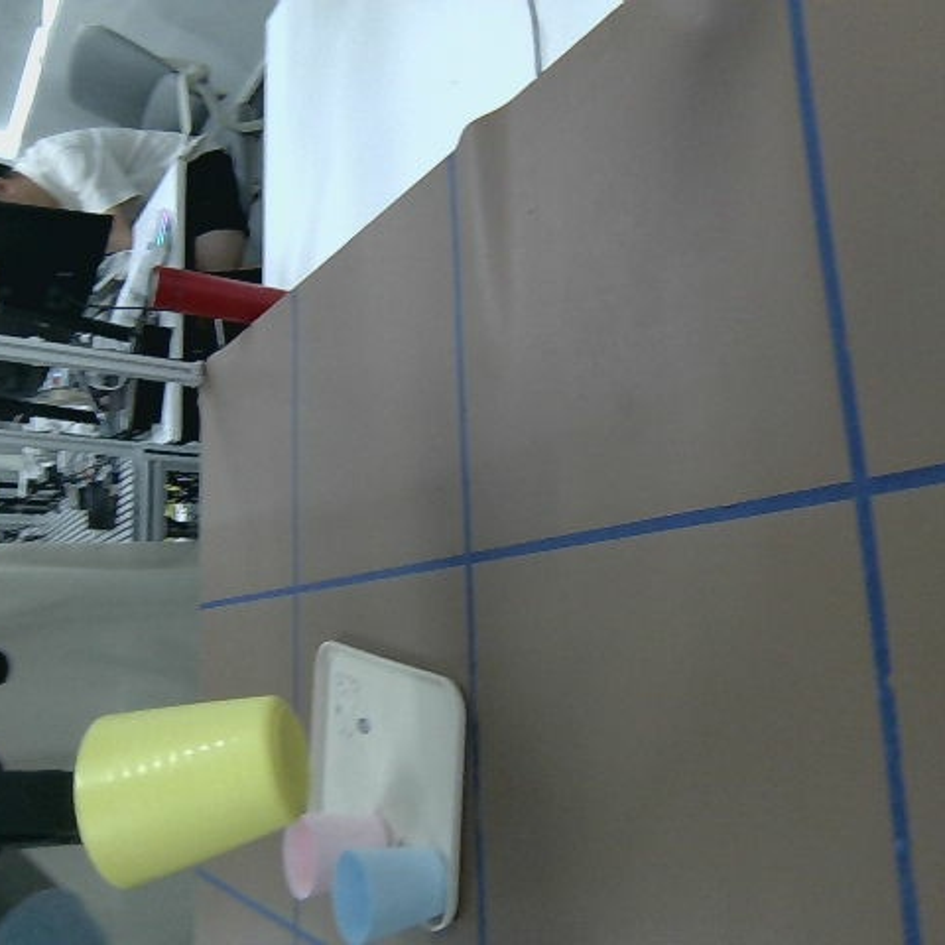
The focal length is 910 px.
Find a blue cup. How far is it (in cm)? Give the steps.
Location: (388, 890)
Opposite edges: (333, 898), (447, 892)
Span in the image = √((447 - 333)² + (898 - 892)²) = 114 px
Physical span ≈ 9.9 cm
Depth = focal length · physical span / span in the image = 910 · 9.9 / 114 = 79.0 cm
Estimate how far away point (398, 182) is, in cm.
122.2
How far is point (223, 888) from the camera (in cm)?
127.2
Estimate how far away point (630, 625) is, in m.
0.64
